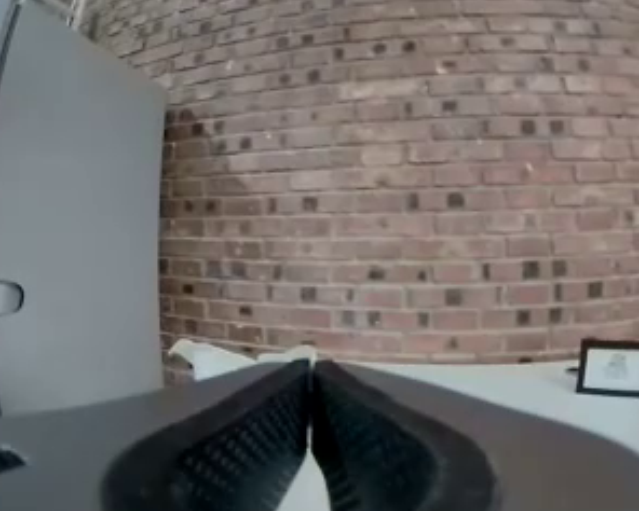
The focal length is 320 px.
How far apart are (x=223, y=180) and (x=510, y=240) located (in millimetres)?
770

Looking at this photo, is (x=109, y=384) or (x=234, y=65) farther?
(x=234, y=65)

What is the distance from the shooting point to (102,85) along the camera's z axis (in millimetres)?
588

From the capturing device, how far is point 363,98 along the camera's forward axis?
77.3cm

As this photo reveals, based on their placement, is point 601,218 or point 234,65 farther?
point 234,65

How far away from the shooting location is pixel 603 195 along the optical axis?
2.187ft

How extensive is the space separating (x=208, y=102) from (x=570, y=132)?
39.73 inches

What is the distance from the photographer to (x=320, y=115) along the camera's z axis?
80.1 centimetres

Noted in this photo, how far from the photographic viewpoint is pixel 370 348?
2.712 ft

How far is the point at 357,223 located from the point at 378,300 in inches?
7.90

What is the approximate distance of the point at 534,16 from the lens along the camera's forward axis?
0.649 metres

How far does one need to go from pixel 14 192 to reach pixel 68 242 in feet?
0.508

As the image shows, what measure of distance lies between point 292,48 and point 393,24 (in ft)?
0.961

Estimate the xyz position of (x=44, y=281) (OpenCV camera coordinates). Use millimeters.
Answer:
(-514, 66, 511)

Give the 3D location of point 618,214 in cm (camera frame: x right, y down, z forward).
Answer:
(76.5, -7.7, 66.2)

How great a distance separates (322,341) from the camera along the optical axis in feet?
2.794

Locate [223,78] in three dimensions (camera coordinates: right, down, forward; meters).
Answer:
(-0.288, -0.518, 0.851)

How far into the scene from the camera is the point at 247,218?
86.8cm

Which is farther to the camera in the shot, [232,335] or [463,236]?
[232,335]

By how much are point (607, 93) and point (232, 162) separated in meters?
1.057

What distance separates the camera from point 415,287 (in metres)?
0.790
